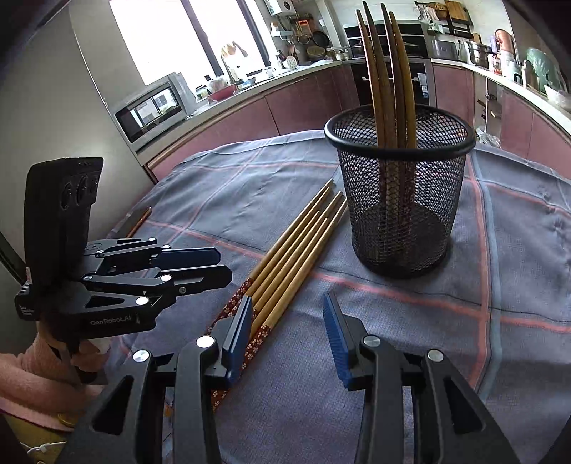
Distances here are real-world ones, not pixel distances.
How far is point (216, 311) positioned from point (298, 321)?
0.073 m

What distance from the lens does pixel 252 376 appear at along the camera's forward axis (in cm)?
12.8

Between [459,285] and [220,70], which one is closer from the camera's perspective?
[459,285]

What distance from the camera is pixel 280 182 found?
272 mm

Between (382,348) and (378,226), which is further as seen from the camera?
(378,226)

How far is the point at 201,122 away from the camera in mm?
733

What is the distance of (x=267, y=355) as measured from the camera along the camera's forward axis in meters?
0.135

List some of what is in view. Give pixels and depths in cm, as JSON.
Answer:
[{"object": "microwave", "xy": [152, 107], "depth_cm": 67.2}]

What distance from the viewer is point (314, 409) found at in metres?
0.101

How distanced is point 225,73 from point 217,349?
190.5cm

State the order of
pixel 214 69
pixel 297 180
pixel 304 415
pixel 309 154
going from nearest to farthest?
pixel 304 415, pixel 297 180, pixel 309 154, pixel 214 69

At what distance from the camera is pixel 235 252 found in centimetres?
21.4

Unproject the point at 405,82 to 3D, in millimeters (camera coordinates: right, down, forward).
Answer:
(82, -113, 102)

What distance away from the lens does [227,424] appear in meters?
0.105

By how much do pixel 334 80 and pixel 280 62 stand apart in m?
0.620

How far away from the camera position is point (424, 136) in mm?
116

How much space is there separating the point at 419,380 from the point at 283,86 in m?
1.440

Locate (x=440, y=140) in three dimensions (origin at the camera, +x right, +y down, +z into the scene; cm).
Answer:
(10.4, -7.2, 10.8)
